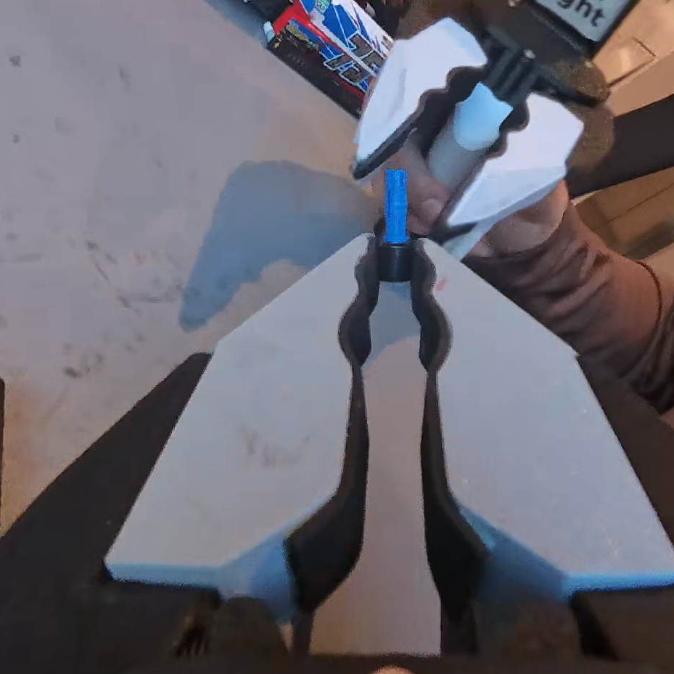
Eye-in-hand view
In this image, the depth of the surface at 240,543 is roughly 70 millimeters.
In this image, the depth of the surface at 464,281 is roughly 111 millimeters.
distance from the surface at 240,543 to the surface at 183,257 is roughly 142 millimeters
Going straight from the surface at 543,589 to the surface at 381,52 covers 373 millimeters.
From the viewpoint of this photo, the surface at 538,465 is 75 millimeters away.
